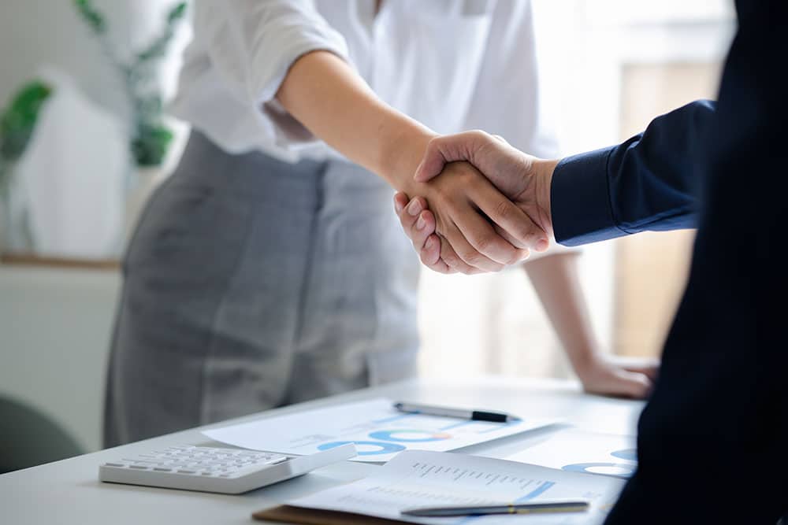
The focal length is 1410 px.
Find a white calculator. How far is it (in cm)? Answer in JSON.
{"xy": [214, 467], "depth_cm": 113.4}
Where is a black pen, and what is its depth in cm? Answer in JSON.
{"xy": [504, 508], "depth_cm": 103.4}
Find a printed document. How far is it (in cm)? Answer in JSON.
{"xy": [366, 430], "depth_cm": 133.2}
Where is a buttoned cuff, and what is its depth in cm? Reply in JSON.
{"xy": [582, 200], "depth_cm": 133.9}
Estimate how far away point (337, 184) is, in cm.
176.5
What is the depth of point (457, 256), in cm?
148.2
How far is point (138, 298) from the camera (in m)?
1.76
